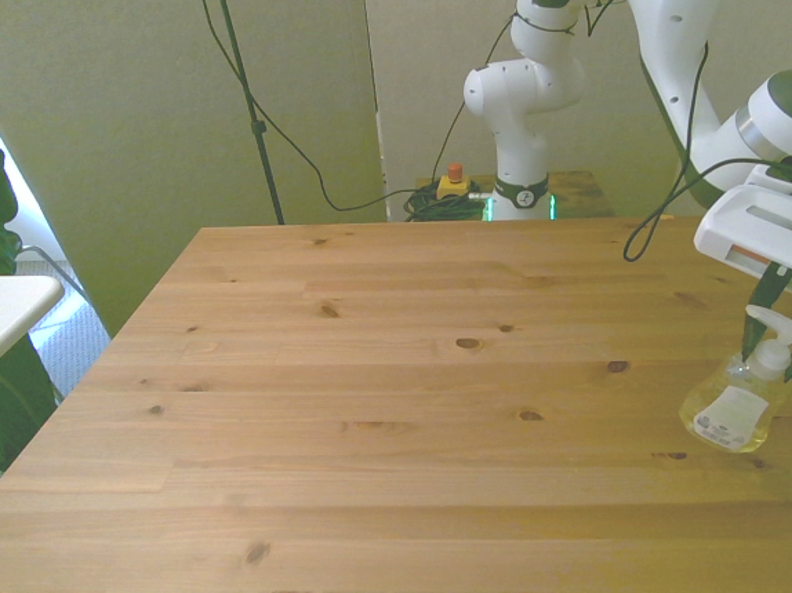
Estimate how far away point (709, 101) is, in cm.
67.1
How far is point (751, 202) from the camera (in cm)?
51.4
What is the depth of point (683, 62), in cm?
66.2
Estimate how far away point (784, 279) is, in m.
0.462
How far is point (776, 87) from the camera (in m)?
0.531
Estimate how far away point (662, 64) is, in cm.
66.5
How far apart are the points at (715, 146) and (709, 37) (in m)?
0.157
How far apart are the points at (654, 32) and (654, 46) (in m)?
0.016
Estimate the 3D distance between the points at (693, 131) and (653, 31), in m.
0.132
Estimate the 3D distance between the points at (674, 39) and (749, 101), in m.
0.138
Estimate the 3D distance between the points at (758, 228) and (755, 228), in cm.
0.2
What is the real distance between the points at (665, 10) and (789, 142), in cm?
22.0
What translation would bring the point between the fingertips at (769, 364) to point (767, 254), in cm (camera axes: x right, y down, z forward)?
3.1, -8.7, 5.3
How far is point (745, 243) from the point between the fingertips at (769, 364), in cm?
11.6
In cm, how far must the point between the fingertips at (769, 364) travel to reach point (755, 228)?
13.5
